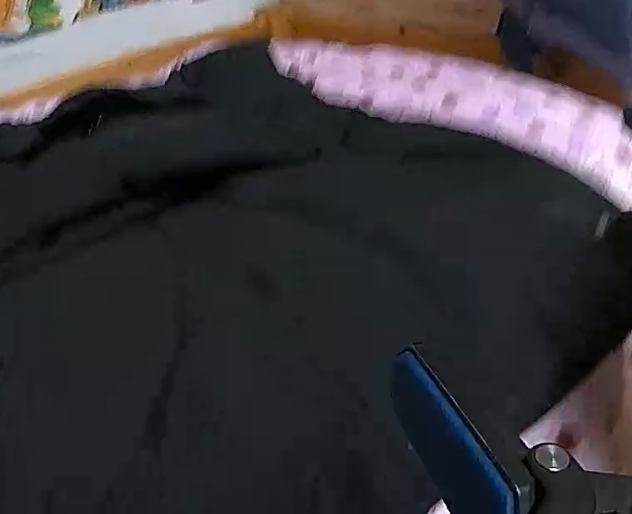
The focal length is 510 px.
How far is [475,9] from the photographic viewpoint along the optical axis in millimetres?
699

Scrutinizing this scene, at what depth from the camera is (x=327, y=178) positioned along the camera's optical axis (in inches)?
14.78

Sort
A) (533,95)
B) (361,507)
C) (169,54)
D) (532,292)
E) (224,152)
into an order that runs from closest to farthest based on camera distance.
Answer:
(361,507)
(532,292)
(224,152)
(533,95)
(169,54)

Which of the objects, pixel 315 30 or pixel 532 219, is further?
pixel 315 30

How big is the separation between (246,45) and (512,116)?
1.221 ft

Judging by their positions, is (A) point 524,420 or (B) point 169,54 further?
(B) point 169,54

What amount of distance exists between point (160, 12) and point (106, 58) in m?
0.15

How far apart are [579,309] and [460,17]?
1.959 ft

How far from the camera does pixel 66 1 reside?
78.6 centimetres

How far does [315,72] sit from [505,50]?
0.26m

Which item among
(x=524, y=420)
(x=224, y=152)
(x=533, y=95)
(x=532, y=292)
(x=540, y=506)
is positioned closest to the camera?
(x=540, y=506)

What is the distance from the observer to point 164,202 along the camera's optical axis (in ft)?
1.25

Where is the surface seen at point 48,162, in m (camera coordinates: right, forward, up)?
(-0.236, 0.408, 0.083)

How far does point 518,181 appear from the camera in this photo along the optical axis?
0.33 meters

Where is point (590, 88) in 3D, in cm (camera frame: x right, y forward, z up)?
(37.5, 58.2, 19.9)

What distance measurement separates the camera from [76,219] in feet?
1.18

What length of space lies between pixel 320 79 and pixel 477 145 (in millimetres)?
300

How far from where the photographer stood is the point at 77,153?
0.40m

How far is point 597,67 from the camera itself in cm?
51.6

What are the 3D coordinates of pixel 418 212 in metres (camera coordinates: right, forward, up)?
(0.066, 0.322, 0.027)

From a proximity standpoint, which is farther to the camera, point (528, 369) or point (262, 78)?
point (262, 78)

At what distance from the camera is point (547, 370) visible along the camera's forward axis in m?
0.25

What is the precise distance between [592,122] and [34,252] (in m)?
0.53
